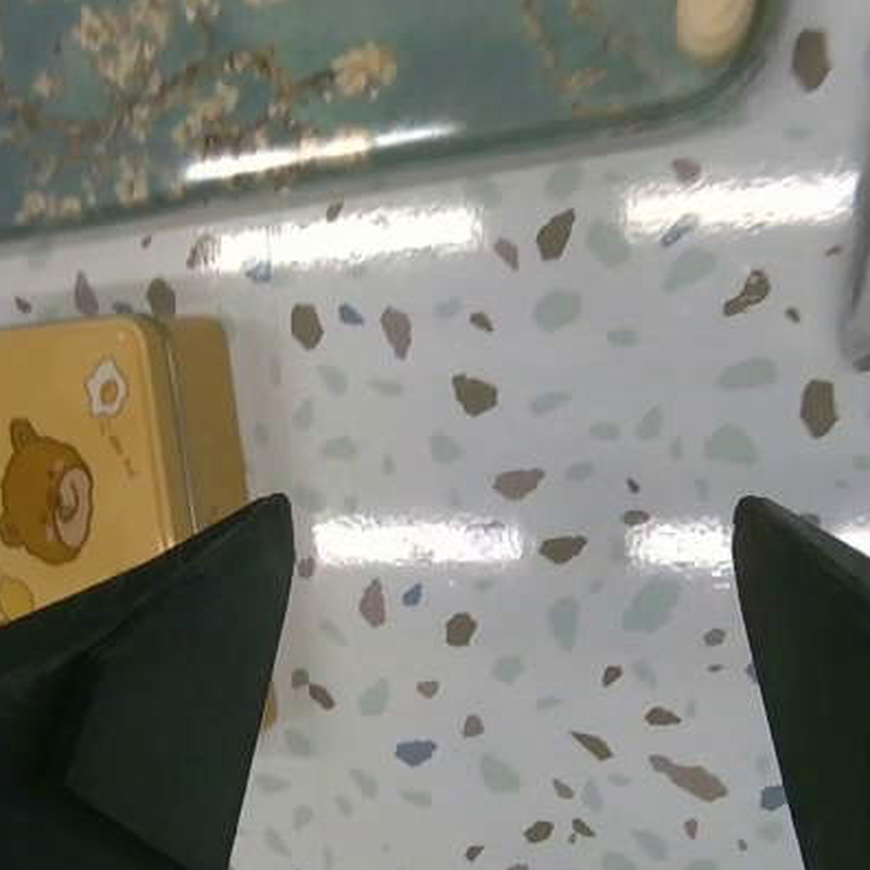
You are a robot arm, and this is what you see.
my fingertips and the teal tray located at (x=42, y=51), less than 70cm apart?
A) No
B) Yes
B
